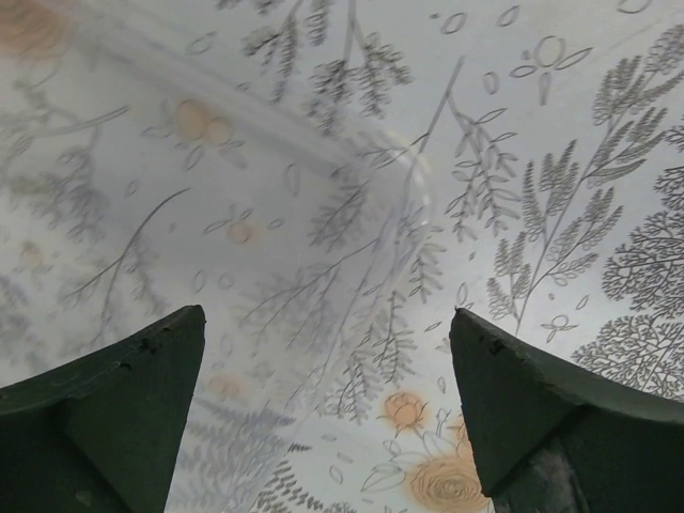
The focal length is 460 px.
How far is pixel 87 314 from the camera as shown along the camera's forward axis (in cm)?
19.4

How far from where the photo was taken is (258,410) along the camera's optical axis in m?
0.212

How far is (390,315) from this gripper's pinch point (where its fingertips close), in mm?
42

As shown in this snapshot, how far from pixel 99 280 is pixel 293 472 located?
5.20 inches

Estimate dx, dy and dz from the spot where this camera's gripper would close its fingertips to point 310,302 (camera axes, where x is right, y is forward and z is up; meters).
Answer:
(-0.007, 0.033, 0.002)

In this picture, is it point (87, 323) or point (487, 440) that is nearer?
point (487, 440)

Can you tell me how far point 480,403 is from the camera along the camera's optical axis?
121mm

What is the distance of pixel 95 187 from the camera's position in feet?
0.547

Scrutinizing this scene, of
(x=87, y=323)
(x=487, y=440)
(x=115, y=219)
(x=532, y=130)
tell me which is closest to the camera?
(x=487, y=440)

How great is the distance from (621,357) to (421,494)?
0.116 meters

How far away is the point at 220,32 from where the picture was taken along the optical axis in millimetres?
140

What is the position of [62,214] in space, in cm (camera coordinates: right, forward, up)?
(-10.7, 17.3, 1.6)

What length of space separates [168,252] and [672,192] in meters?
0.179

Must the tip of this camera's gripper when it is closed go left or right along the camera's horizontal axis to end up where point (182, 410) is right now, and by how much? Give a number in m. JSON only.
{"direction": "left", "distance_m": 0.040}

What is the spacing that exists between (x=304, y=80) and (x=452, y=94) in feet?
0.153

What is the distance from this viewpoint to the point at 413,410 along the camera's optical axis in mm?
204

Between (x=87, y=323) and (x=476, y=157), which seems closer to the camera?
(x=476, y=157)

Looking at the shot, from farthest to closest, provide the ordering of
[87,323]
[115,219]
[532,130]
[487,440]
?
[87,323]
[115,219]
[532,130]
[487,440]

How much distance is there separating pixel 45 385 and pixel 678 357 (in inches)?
8.33

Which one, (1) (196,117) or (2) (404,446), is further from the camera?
(2) (404,446)

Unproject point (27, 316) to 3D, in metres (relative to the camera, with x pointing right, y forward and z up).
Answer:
(-0.139, 0.197, -0.027)

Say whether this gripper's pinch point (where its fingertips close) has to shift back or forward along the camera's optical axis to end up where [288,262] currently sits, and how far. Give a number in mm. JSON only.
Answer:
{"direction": "forward", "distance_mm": 26}

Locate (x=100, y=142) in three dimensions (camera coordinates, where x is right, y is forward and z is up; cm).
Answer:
(-8.5, 15.9, 4.0)

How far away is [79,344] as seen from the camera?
20.2 cm

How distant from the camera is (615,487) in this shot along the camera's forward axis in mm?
65

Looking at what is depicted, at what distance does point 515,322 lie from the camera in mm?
179

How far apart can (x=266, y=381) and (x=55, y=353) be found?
99mm
